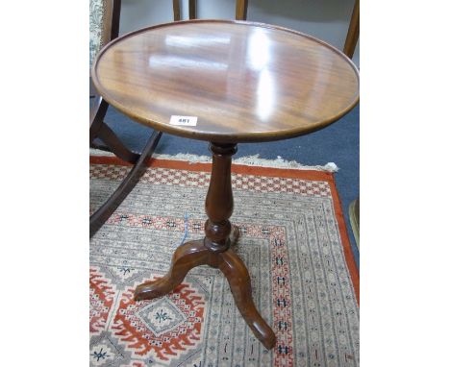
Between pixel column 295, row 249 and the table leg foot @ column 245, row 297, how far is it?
Close to 1.0 ft.
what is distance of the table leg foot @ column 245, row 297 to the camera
Roughly 4.7 ft from the viewpoint.
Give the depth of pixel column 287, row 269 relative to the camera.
Its depth is about 5.3 ft.
